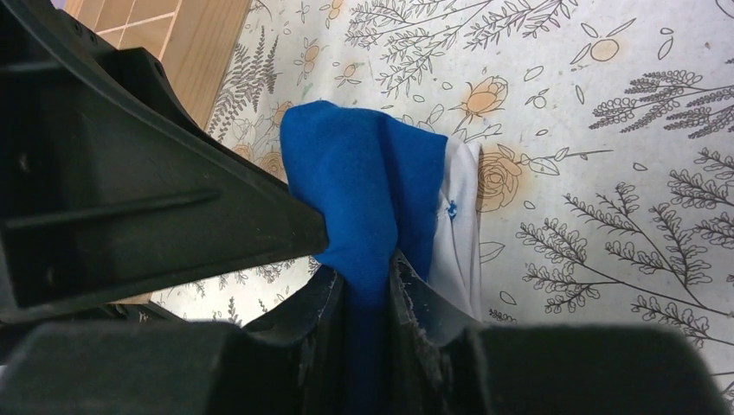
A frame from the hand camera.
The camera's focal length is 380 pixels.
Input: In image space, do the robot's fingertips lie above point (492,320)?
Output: yes
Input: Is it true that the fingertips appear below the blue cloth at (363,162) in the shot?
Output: yes
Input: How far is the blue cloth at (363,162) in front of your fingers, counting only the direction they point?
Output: 0.9 cm
